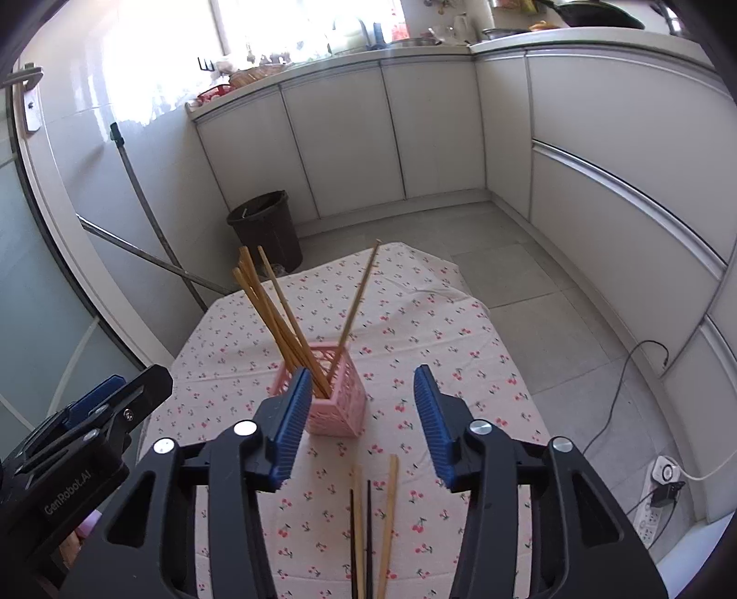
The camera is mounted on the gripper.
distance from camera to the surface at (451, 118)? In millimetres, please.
The camera is 958 mm from the surface at (451, 118).
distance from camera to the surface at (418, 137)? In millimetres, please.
The camera is 1017 mm from the surface at (418, 137).
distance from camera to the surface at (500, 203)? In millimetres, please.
The camera is 1141 mm from the surface at (500, 203).
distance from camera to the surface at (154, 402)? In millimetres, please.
The camera is 106 mm from the surface at (154, 402).
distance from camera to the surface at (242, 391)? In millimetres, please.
The camera is 401 mm from the surface at (242, 391).
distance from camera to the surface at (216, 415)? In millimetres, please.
The camera is 374 mm from the surface at (216, 415).
